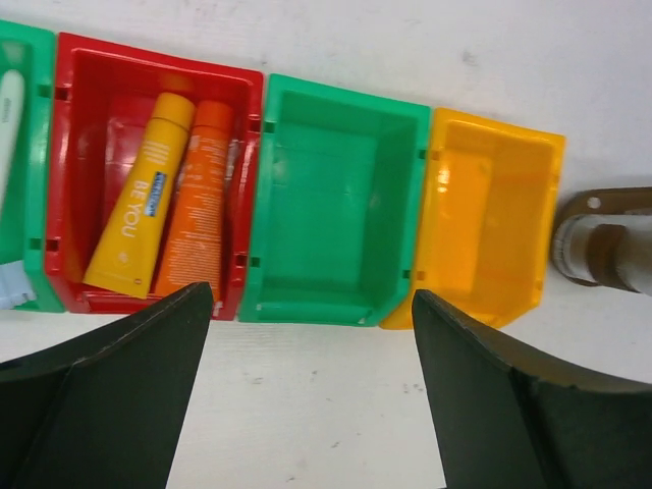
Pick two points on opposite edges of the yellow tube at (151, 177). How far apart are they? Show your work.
Actual size ~ 14.7 cm
Opposite edges: (114, 292), (179, 96)
Apparent size = sqrt((179 - 114)**2 + (292 - 96)**2) = 206 px
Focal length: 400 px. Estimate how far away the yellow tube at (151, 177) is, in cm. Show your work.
Depth = focal length * actual size / apparent size = 400 * 14.7 / 206 = 28.5 cm
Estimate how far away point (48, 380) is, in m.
0.064
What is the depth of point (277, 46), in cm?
33.1
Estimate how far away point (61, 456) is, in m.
0.069
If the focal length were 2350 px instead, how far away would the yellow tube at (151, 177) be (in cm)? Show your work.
Depth = focal length * actual size / apparent size = 2350 * 14.7 / 206 = 167.7 cm
